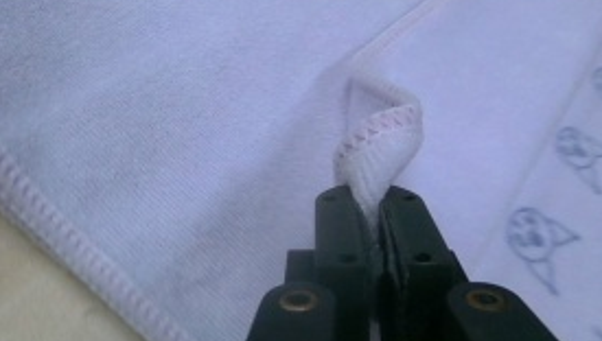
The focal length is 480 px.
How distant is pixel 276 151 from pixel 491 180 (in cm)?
8.1

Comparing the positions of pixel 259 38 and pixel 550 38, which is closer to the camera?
pixel 259 38

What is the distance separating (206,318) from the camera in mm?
115

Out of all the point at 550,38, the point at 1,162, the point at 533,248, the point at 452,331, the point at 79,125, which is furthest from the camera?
the point at 550,38

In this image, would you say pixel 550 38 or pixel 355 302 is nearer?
pixel 355 302

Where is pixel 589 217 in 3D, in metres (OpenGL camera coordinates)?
(0.114, -0.018, -0.181)

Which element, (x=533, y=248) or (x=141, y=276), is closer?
(x=141, y=276)

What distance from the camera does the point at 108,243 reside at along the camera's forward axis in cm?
11.2

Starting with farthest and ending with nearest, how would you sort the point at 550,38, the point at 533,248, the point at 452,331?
1. the point at 550,38
2. the point at 533,248
3. the point at 452,331

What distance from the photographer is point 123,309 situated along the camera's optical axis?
99 millimetres

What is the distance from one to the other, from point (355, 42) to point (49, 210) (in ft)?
0.414

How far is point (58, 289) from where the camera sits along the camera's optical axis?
0.102 meters

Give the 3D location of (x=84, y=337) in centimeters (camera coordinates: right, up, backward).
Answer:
(-4.5, -3.5, -9.9)

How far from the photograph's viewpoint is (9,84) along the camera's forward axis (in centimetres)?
12.6

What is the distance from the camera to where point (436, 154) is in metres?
0.174

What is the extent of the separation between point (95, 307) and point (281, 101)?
0.308ft

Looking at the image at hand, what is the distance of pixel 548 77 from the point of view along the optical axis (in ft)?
0.670

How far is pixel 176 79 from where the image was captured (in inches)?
6.22

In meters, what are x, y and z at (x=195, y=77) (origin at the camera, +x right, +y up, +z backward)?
(-0.035, 0.031, -0.162)

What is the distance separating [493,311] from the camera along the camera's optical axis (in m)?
0.067

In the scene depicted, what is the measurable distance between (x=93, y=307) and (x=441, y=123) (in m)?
0.135

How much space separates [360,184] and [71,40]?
9.6cm
